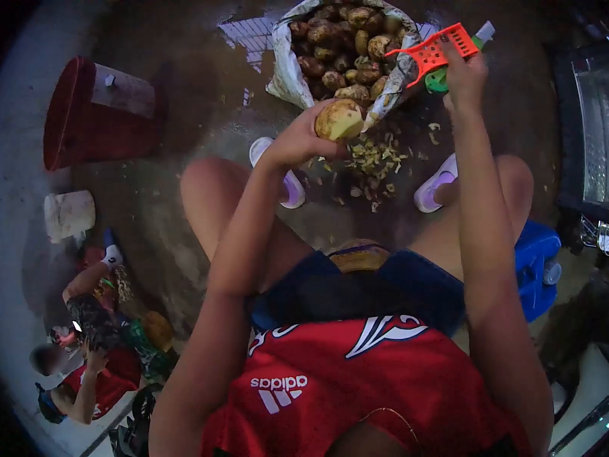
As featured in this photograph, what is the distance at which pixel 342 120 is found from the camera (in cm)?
24.9

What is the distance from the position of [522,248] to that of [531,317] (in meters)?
0.223

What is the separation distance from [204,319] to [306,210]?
1.921 feet

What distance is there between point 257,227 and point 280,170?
0.080 metres

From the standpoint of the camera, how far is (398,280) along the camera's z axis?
1.082ft

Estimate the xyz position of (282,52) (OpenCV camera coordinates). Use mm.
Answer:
(-64, -432, 461)

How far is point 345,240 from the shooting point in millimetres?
798

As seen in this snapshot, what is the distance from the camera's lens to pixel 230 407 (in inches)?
5.81

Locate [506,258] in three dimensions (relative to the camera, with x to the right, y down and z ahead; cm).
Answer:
(24.3, 3.8, 20.6)

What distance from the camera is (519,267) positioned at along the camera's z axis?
15.37 inches

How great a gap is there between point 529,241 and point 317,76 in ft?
2.273

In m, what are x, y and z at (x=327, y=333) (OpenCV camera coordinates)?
(0.023, 0.115, 0.238)

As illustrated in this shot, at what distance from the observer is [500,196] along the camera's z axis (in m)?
0.216

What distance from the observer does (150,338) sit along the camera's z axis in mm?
862

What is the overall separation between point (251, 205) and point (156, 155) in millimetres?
941

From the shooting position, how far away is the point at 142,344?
82.5 cm

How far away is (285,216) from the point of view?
0.829 meters

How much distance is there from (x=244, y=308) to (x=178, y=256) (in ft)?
2.931
